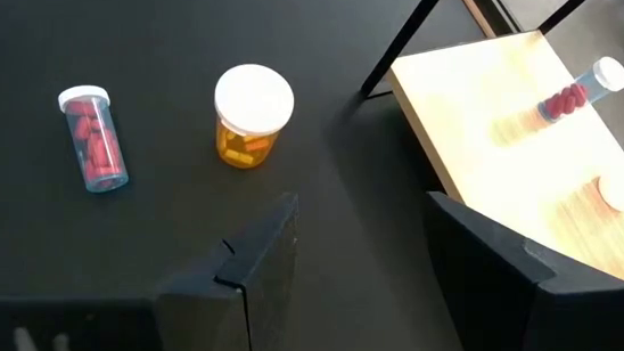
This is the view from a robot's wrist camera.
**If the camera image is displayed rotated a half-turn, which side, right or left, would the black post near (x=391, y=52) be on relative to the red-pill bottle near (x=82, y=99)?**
Left.

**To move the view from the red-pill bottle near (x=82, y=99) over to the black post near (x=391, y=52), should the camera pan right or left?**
Right.

